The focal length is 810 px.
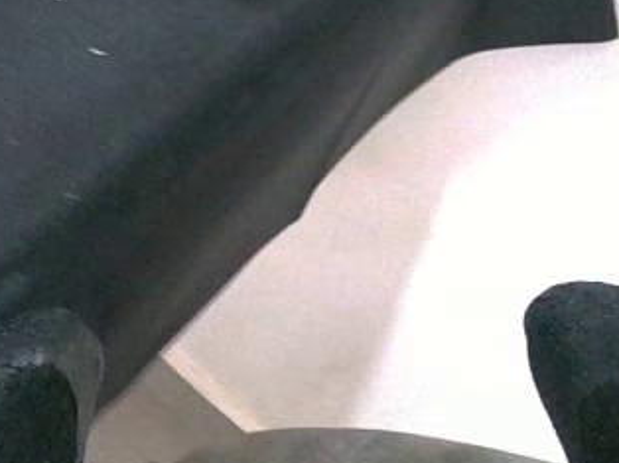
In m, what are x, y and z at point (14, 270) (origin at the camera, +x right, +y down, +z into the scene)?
(-0.047, 0.006, 0.127)

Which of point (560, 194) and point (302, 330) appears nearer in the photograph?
point (560, 194)

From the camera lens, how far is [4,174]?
13.6 cm

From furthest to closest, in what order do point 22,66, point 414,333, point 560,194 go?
1. point 414,333
2. point 560,194
3. point 22,66

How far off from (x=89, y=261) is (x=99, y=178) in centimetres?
1.6

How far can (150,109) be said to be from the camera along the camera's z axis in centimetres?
15.7

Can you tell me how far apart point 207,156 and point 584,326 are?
9.1 centimetres

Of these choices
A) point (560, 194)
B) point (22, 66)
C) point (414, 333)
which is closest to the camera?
point (22, 66)

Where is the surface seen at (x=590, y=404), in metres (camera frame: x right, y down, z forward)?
(0.030, 0.019, 0.088)

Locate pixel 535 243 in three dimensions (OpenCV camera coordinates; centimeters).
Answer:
(14.2, 0.8, 51.7)

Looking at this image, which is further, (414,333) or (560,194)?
(414,333)

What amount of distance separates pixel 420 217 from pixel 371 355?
167mm

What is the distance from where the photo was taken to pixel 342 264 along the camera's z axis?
0.626 metres

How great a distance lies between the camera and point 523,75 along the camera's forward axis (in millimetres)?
454

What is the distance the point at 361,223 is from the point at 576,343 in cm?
49.3

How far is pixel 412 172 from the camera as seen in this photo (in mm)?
534

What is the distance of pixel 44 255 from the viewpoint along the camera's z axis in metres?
0.132

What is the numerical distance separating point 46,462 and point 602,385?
0.190 feet

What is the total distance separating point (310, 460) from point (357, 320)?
0.256 meters

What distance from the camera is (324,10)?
0.649ft

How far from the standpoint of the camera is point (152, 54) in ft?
0.539

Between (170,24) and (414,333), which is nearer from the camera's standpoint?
(170,24)

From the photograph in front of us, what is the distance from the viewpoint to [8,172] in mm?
136
